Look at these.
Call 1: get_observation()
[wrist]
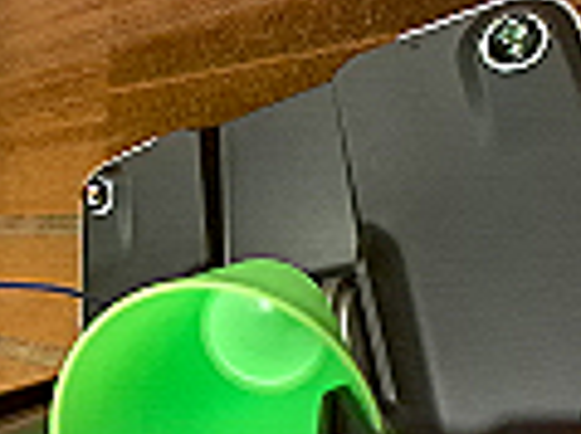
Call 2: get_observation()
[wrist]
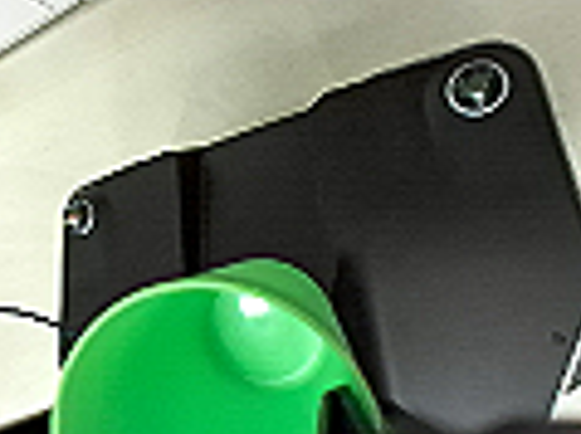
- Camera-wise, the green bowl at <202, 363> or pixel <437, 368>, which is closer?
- The green bowl at <202, 363>.
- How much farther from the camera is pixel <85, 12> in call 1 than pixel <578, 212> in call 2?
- 68.6 centimeters.
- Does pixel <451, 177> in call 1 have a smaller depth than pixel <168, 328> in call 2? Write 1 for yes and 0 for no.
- 0
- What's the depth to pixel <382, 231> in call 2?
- ~43.3 centimeters.
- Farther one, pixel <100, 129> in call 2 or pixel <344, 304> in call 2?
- Pixel <100, 129> in call 2.
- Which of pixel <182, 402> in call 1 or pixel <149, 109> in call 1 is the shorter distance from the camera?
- Pixel <182, 402> in call 1.
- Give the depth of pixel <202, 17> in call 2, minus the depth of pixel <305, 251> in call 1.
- 42.0 centimeters.
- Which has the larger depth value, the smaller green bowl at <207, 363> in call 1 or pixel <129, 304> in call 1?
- The smaller green bowl at <207, 363> in call 1.
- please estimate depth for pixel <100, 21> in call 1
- ~103.4 centimeters.
